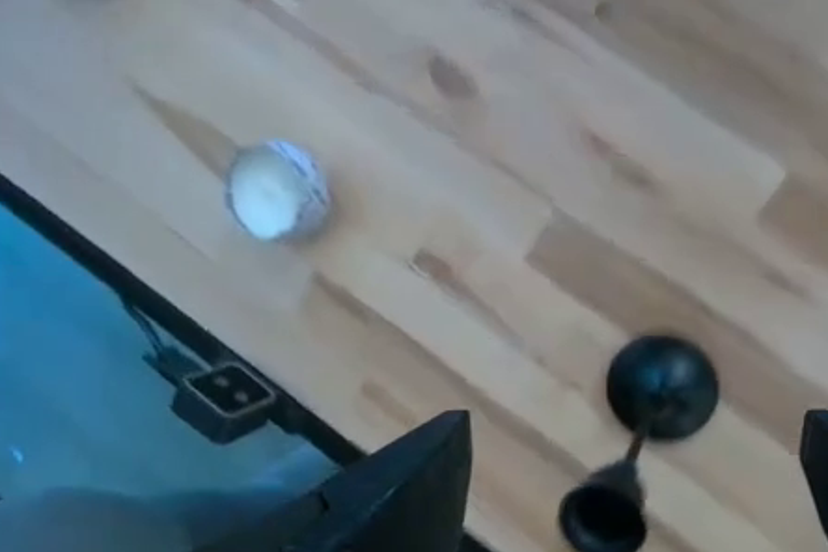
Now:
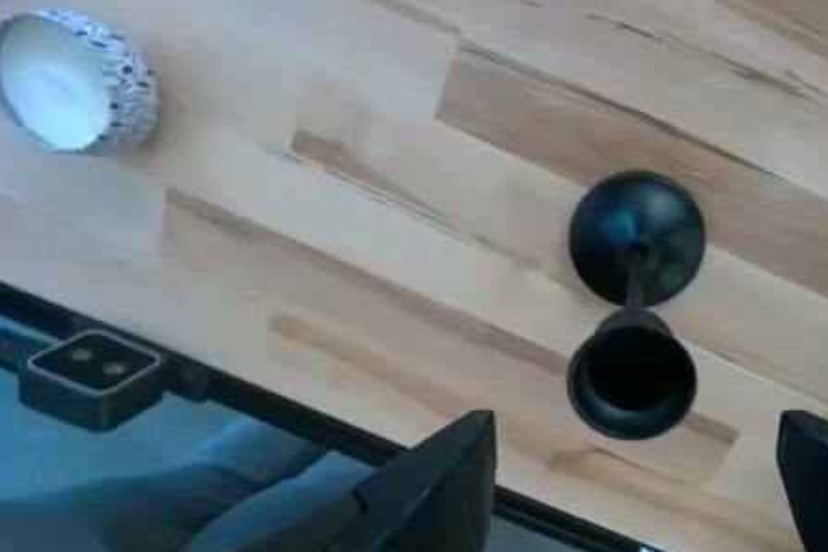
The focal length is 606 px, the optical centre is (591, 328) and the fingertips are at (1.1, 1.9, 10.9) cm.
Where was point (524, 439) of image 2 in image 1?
[534, 529]
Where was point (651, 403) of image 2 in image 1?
[615, 537]
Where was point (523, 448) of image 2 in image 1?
[531, 535]
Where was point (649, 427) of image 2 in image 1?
out of view
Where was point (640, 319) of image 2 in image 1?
[619, 480]
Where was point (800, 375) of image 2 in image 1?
[778, 529]
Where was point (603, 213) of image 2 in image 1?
[638, 363]
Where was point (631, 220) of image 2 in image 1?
[658, 376]
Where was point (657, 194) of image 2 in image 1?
[682, 359]
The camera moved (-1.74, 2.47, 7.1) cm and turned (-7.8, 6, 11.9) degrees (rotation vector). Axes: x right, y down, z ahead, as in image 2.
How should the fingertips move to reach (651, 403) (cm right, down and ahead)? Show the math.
In image 1: (615, 537)
Lens distortion: small
Corrected for the turn = (615, 537) rotated by (7.8, -6, -11.9) degrees = (585, 446)
Disparity in x = 585 − 651 = -66 px
Pixels from centre = 585 − 591 = -6 px
Depth = (focal length × move right − pixels from centre × move ahead) ÷ disparity = (606 × (-1.74) − (-6) × 7.1) ÷ (-66) = (-1054.44 − (-42.6)) ÷ (-66) = -1011.84 ÷ (-66) = 15.3 cm
Right of the camera = (x − centre x) × depth ÷ focal length = (651 − 591) × 15.3 ÷ 606 = 1.5 cm
Down from the camera = (y − centre y) × depth ÷ focal length = (403 − 328) × 15.3 ÷ 606 = 1.9 cm
Offset = (right, down, depth) − fingertips = (1.5, 1.9, 15.3) − (1.1, 1.9, 10.9) = (0.4, 0.0, 4.4) cm
Would closing now pinch that exact spot? no
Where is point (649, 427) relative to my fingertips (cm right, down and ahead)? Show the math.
In image 1: out of view, so can't triangulate
Depth ≈ 15.7 cm
Right of the camera = (x − centre x) × depth ÷ focal length = (649 − 591) × 15.7 ÷ 606 = 1.5 cm
Down from the camera = (y − centre y) × depth ÷ focal length = (427 − 328) × 15.7 ÷ 606 = 2.6 cm
Offset = (right, down, depth) − fingertips = (1.5, 2.6, 15.7) − (1.1, 1.9, 10.9) = (0.4, 0.7, 4.8) cm
Would closing now pinch that exact spot? no
